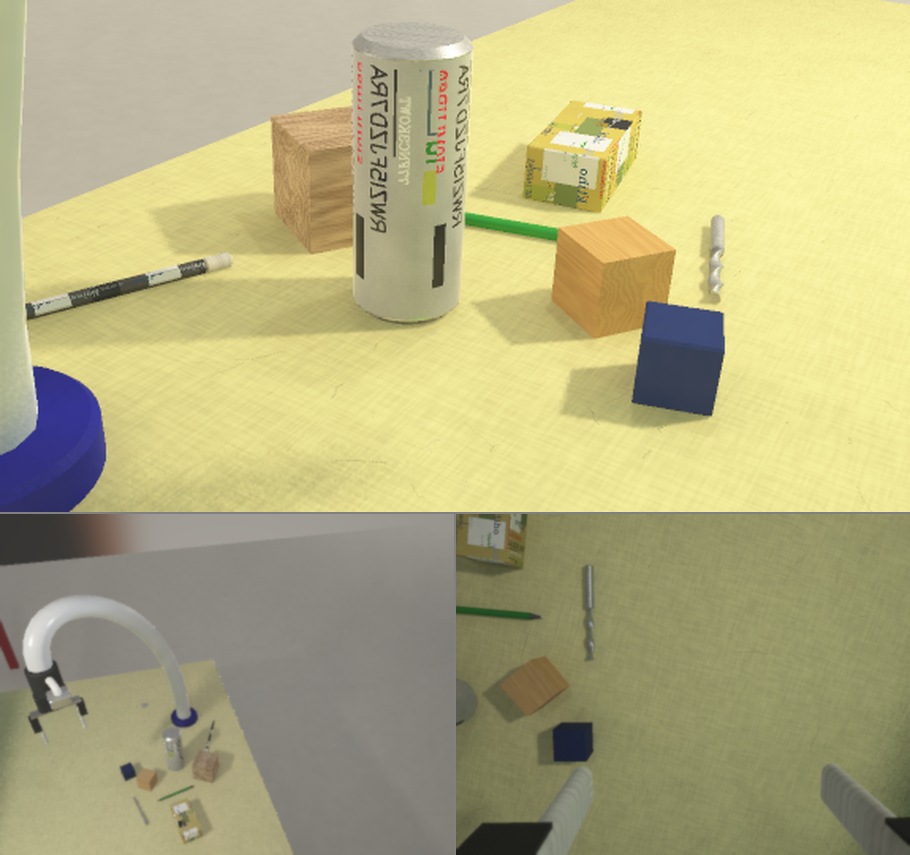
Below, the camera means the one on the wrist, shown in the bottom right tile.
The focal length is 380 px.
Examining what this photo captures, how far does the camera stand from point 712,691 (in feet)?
1.37

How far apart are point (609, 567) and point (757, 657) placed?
181mm

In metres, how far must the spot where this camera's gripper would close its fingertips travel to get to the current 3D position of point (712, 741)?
0.30

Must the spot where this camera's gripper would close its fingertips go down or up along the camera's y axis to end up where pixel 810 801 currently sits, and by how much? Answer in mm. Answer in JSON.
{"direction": "down", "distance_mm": 99}

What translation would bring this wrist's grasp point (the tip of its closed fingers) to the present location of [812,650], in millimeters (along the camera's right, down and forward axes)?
(130, -69, 280)

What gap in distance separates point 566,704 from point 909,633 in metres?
0.38

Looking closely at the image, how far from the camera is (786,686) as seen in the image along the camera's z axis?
41.7 centimetres

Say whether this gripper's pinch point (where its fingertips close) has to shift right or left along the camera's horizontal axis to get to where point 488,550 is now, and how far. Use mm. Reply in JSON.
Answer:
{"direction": "left", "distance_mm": 191}

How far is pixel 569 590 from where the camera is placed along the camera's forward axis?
15.77 inches

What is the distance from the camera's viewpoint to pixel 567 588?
0.40m

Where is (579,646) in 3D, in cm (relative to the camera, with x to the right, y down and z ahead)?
(-11.0, -4.0, 40.9)

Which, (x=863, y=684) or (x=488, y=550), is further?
(x=863, y=684)

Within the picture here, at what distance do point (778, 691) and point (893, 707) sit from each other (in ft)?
0.42

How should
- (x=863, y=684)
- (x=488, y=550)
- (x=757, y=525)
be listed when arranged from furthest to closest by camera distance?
(x=863, y=684) > (x=757, y=525) > (x=488, y=550)

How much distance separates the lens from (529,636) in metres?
0.41

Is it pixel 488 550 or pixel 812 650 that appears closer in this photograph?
pixel 488 550

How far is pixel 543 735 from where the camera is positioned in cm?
42.3

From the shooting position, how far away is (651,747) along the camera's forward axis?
42.6cm

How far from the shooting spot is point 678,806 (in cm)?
43.7

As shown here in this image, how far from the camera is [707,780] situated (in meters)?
0.43

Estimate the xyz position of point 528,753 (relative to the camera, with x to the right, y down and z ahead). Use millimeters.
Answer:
(-172, 76, 426)

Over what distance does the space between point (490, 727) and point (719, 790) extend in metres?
0.26

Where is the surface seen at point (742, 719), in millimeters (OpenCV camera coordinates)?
(66, 38, 422)

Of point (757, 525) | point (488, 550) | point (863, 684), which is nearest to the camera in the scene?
point (488, 550)

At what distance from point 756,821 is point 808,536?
31.6cm

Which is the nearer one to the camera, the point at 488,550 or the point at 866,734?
the point at 488,550

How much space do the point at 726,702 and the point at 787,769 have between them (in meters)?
0.10
